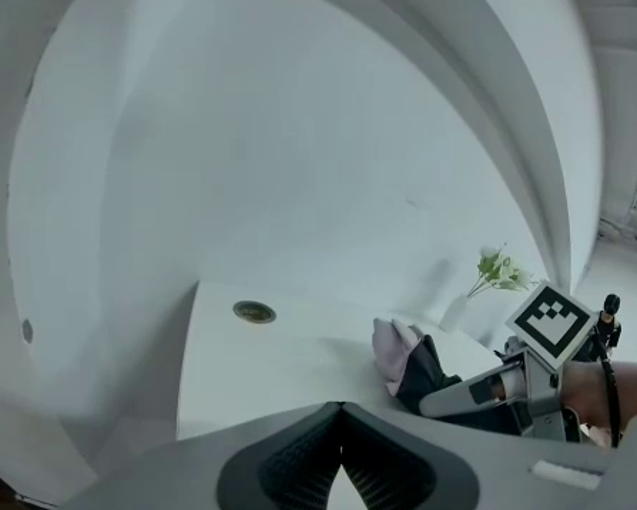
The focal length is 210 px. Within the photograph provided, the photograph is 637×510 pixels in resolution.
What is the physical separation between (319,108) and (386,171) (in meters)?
0.18

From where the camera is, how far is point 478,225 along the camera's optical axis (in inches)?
24.31

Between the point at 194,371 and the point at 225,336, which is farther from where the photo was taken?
the point at 225,336

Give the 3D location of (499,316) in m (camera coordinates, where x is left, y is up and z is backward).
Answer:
(-1.048, -0.321, -0.964)

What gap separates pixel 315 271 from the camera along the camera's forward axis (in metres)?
0.45

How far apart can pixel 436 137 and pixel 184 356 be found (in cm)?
63.6

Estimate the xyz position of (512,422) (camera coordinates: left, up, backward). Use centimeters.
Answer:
(-19.4, -15.9, -12.3)

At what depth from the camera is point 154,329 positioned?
0.35m

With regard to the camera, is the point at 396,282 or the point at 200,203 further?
the point at 396,282

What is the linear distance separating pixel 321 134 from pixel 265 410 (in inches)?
16.41

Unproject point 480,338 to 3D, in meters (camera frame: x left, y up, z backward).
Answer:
(-0.904, -0.434, -0.940)

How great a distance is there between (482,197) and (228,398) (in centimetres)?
80.9

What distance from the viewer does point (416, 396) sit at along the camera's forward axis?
19.0 centimetres

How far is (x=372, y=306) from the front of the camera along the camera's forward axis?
1.757ft

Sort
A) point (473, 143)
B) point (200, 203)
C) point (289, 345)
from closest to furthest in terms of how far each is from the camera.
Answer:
point (289, 345) < point (200, 203) < point (473, 143)

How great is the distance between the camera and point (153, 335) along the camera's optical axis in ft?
1.14

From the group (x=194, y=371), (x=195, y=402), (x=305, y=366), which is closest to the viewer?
(x=195, y=402)

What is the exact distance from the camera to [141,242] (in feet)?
1.02

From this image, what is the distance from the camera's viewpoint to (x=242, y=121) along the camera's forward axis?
32.2cm

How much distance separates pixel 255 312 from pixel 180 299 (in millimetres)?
160

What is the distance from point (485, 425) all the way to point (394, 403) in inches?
4.30

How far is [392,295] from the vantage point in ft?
1.81

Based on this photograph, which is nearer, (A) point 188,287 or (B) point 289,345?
(B) point 289,345
